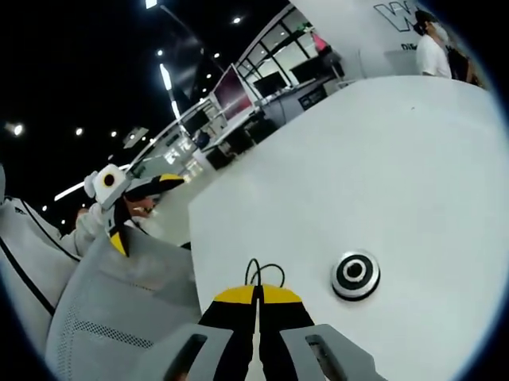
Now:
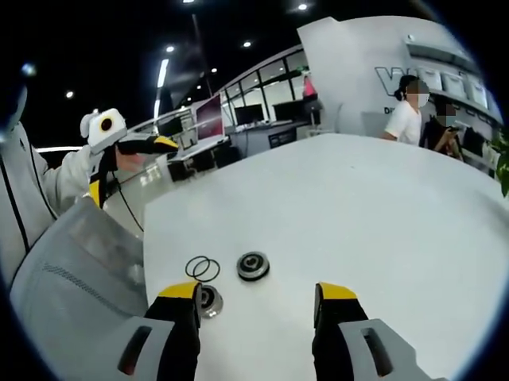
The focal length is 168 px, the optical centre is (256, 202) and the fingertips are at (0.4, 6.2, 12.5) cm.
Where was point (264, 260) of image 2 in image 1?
[373, 265]
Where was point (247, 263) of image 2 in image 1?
[349, 275]
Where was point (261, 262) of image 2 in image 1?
[369, 269]
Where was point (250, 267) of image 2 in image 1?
[355, 280]
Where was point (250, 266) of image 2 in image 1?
[355, 278]
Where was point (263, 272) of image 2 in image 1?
[375, 286]
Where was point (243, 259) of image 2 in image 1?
[341, 268]
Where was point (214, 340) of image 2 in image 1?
out of view
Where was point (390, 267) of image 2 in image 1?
out of view
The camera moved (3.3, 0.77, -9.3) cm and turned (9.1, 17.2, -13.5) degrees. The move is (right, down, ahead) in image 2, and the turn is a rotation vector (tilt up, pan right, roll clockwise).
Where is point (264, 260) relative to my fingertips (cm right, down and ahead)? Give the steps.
Same point in image 1: (373, 265)
Lens distortion: too large to triangulate
Depth by eye ≈ 20.4 cm
Right of the camera ≈ 1.0 cm
Down from the camera ≈ 7.4 cm
Offset = (right, down, depth) - fingertips = (1.0, 7.4, 20.4) - (0.4, 6.2, 12.5) = (0.6, 1.2, 7.9) cm
Between the fingers? no
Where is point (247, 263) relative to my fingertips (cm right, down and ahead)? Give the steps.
Same point in image 1: (349, 275)
Lens distortion: too large to triangulate
Depth by eye ≈ 20.5 cm
Right of the camera ≈ -1.1 cm
Down from the camera ≈ 7.9 cm
Offset = (right, down, depth) - fingertips = (-1.1, 7.9, 20.5) - (0.4, 6.2, 12.5) = (-1.5, 1.7, 8.0) cm
Between the fingers? no
